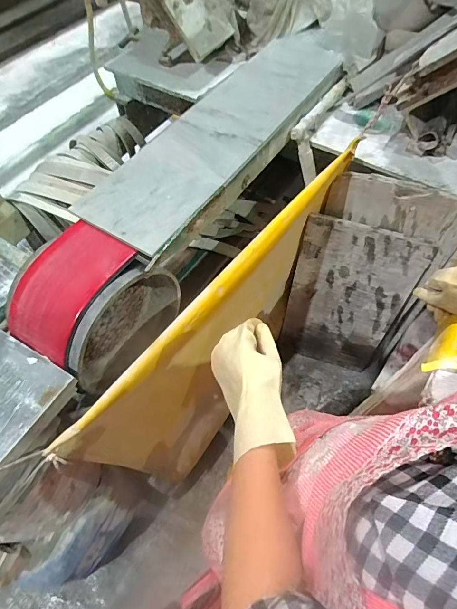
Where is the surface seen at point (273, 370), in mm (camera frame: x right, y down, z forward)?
(51, 75, 406)

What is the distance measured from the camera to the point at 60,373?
22.54 inches

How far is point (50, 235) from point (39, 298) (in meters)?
0.648

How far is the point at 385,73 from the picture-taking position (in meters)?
0.845

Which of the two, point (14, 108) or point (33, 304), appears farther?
point (14, 108)

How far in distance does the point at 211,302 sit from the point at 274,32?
79.4 cm

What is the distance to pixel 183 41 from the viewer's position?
3.033 ft

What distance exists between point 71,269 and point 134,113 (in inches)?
35.61

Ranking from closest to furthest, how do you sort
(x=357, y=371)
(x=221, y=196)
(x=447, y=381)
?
(x=447, y=381)
(x=221, y=196)
(x=357, y=371)

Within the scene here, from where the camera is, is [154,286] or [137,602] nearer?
[154,286]

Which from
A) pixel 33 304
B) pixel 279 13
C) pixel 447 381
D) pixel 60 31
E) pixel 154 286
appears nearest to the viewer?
pixel 447 381

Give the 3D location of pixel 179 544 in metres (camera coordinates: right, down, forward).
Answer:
(-0.145, 0.708, 1.066)

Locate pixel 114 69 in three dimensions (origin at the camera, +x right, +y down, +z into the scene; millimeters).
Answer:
(-332, -684, 1050)

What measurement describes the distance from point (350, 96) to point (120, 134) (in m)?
0.773

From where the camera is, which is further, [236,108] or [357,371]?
[357,371]

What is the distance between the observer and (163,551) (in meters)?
1.054

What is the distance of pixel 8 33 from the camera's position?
2.088m

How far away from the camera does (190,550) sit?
3.497ft

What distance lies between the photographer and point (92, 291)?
1.918ft

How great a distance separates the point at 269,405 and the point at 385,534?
0.700ft

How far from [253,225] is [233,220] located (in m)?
0.060

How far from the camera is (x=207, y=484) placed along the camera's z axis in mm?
1119

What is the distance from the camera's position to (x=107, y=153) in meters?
1.220
